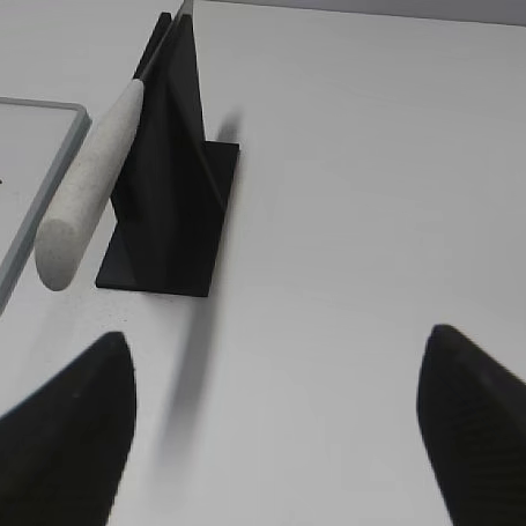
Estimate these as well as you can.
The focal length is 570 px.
the knife @ (89,186) less than 0.09 meters from the end effector fingertips
[A] Yes [B] No
Answer: [B]
Is the stand @ (170,173) less than 0.1 meters away from the gripper tips or not?
[A] Yes [B] No
Answer: [B]
